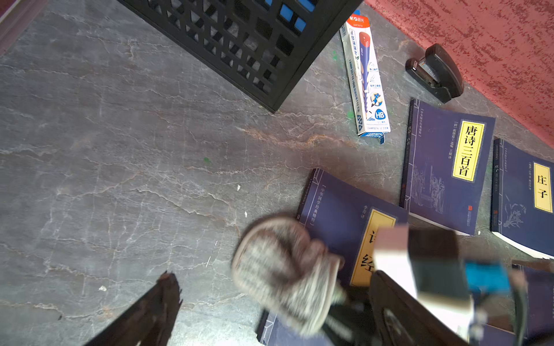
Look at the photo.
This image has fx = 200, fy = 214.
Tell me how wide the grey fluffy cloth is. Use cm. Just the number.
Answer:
9.7
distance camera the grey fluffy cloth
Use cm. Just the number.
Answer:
18.8
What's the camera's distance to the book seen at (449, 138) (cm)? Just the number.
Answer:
32.6
